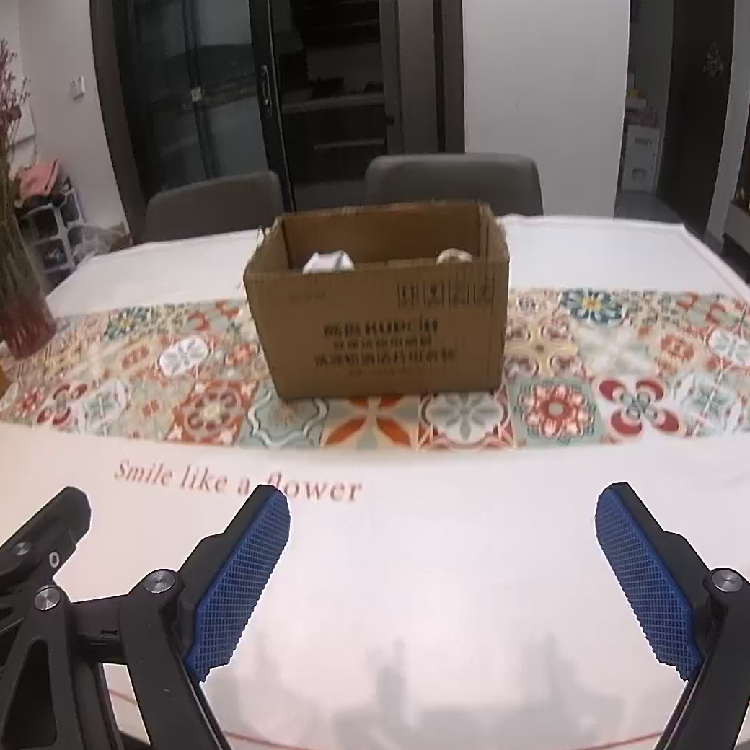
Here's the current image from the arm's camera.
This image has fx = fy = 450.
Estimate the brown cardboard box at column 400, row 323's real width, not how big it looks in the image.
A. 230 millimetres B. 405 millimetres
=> A. 230 millimetres
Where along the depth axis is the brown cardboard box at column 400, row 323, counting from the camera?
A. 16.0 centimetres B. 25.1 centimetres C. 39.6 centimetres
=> C. 39.6 centimetres
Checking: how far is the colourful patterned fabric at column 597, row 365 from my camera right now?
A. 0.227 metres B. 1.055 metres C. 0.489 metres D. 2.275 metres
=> C. 0.489 metres
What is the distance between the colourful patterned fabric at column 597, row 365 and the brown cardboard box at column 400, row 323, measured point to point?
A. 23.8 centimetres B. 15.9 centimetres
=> A. 23.8 centimetres
